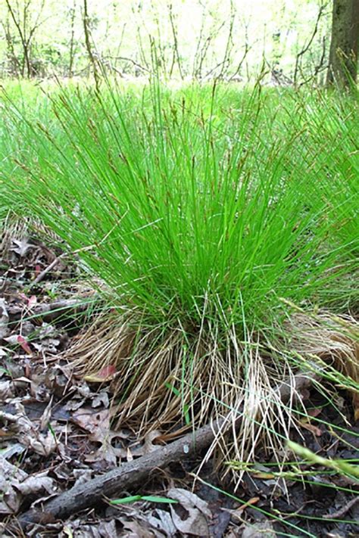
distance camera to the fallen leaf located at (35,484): 1.20 m
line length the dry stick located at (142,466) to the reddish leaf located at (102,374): 0.31 m
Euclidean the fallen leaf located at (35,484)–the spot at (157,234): 0.58 m
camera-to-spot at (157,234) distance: 1.36 m
